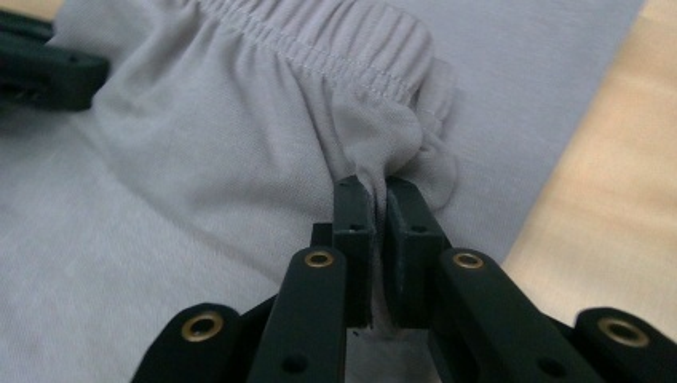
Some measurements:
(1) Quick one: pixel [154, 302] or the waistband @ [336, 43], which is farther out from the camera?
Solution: The waistband @ [336, 43] lies farther out.
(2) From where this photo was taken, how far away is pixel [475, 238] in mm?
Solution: Looks like 92 mm.
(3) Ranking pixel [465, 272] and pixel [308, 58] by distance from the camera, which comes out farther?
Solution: Pixel [308, 58] is more distant.
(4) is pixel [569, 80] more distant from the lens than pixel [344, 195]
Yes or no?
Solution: yes
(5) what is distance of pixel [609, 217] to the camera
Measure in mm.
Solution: Pixel [609, 217] sits about 113 mm away.
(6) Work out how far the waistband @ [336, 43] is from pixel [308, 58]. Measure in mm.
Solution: Looks like 11 mm.
